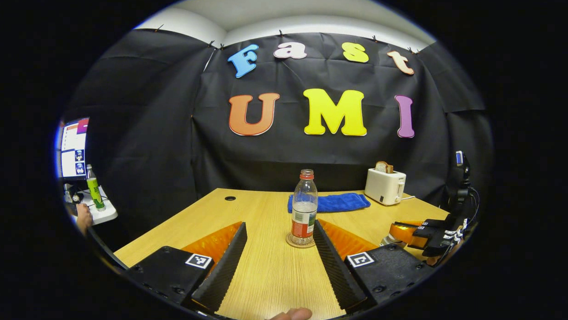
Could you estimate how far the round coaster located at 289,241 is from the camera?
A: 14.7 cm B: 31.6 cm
B: 31.6 cm
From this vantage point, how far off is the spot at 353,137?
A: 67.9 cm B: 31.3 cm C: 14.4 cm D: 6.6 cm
A: 67.9 cm
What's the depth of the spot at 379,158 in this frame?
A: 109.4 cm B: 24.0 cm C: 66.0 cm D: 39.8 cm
C: 66.0 cm
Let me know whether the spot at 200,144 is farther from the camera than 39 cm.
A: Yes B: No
A: Yes
